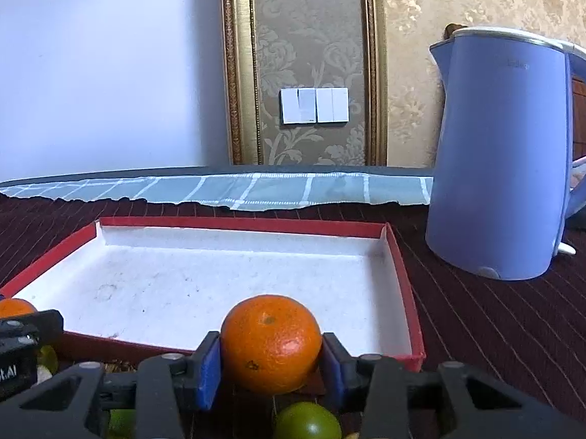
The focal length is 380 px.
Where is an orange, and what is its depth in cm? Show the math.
Location: (270, 334)
Edge pixels: (220, 344), (320, 344)
Size in pixels = 320 - 220 = 100 px
Physical size ≈ 3.5 cm
Depth = focal length · physical size / size in pixels = 380 · 3.5 / 100 = 13.3 cm
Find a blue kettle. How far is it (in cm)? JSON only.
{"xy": [501, 201], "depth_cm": 29.5}
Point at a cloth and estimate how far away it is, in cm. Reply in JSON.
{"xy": [580, 330], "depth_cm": 22.7}
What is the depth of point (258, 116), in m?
0.91
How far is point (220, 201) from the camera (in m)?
0.55
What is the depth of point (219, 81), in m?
0.94
